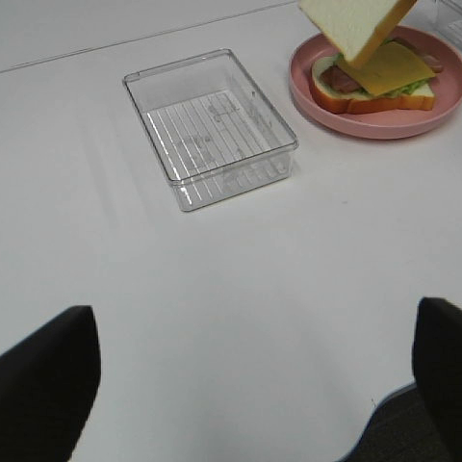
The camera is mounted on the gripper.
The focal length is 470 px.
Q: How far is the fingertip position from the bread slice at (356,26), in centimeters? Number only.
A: 43.9
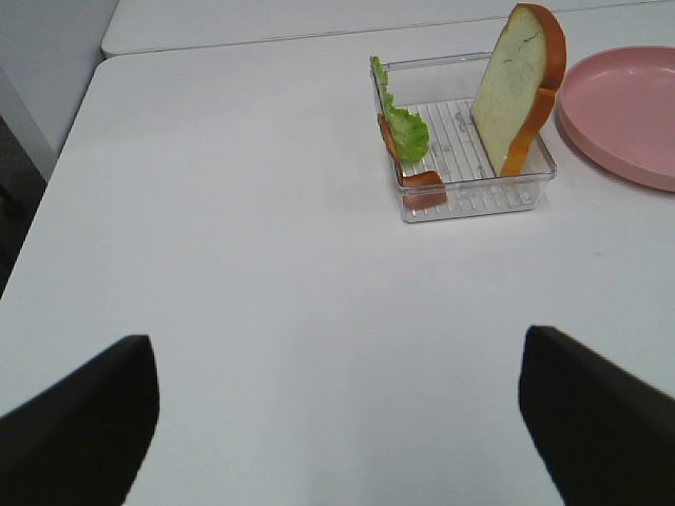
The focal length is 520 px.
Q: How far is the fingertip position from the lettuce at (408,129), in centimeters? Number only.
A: 39.9
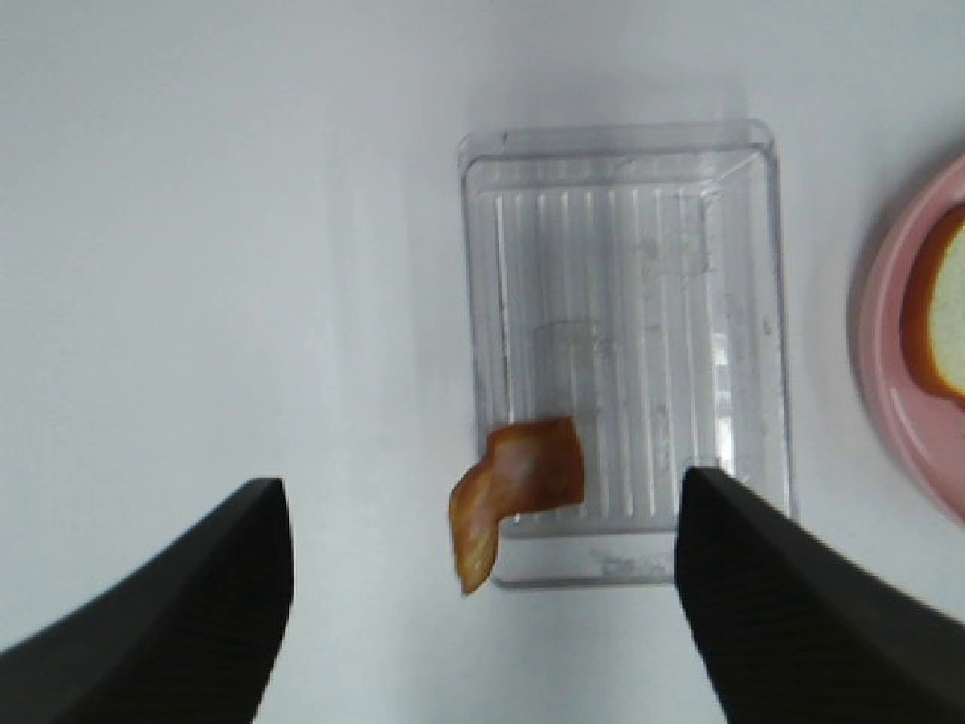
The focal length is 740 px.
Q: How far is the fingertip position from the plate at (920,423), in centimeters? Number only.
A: 31.9
